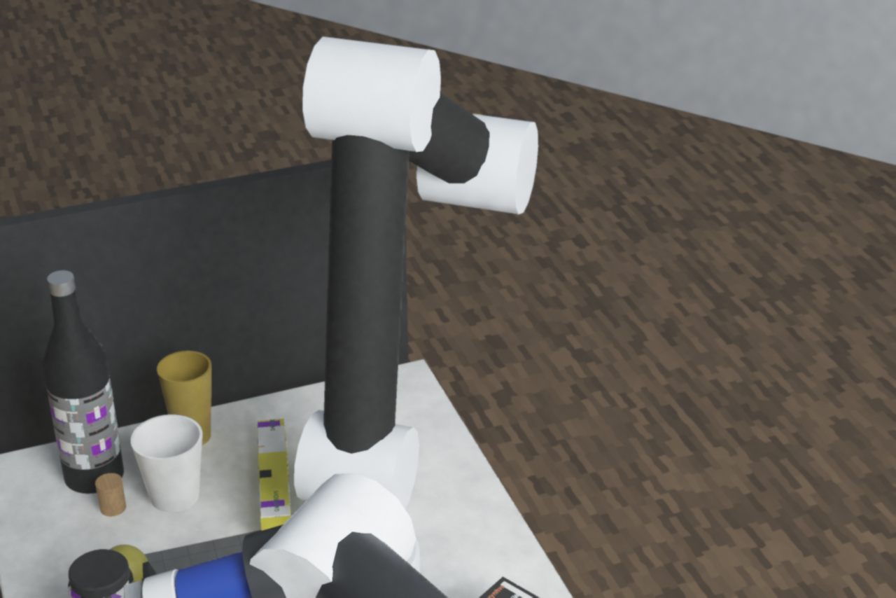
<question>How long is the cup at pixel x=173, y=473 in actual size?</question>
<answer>0.12 metres</answer>
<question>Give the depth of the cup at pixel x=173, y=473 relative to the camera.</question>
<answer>1.82 metres</answer>
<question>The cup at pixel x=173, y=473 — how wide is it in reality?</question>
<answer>0.07 metres</answer>
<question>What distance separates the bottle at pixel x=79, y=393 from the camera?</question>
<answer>1.81 metres</answer>
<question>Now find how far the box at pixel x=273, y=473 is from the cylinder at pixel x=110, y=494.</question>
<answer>0.20 metres</answer>
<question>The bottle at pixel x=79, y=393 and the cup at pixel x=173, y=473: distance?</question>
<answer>0.15 metres</answer>
